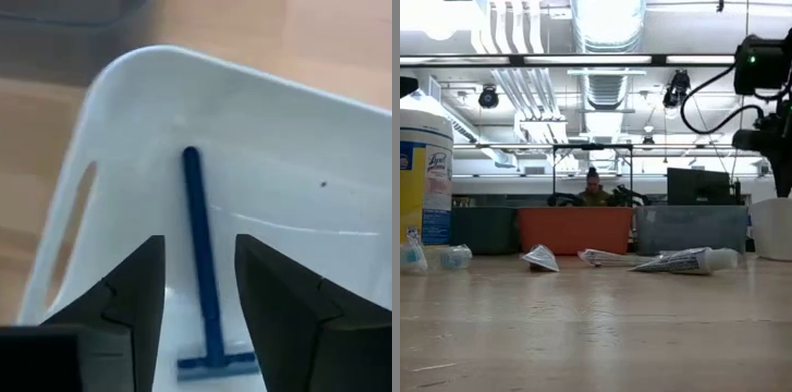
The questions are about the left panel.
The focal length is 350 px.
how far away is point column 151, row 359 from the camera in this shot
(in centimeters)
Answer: ~8.0 centimeters.
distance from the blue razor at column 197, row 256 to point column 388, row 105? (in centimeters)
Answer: ~13.6 centimeters.
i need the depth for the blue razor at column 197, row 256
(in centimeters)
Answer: ~19.0 centimeters.
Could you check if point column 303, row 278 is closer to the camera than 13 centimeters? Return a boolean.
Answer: True
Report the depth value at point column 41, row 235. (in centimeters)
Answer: ~19.0 centimeters.
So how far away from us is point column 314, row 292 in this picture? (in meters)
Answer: ~0.070 meters.
